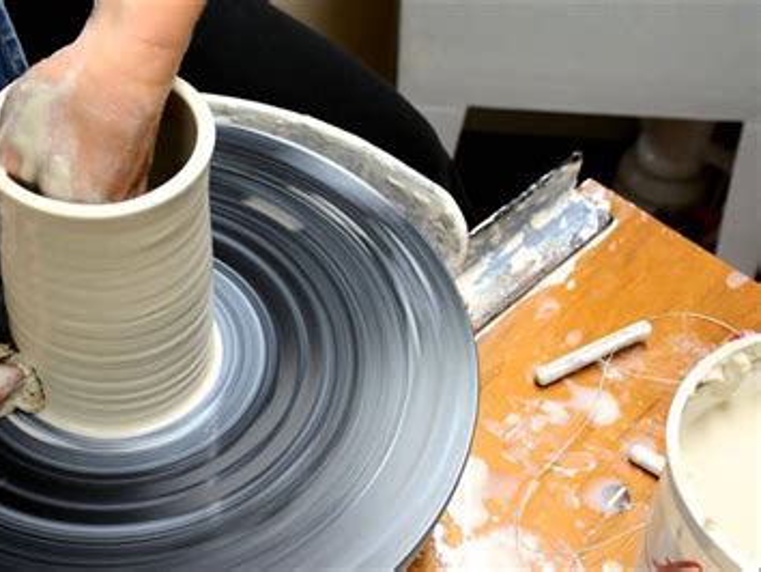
Can you estimate how long the clay cylinder is? Measure in inches. Approx. 6.6 in
Grasp planning: width of the white plastic tool at pixel (592,353)? Measure in inches. Approx. 0.4 in
Width of the clay cylinder please. Measure in inches. Approx. 3.7 in
I'm trying to tell which is farther from the camera, the clay cylinder or the white plastic tool at pixel (592,353). The white plastic tool
The length of the white plastic tool at pixel (592,353) is what? Measure in inches. Approx. 2.8 in
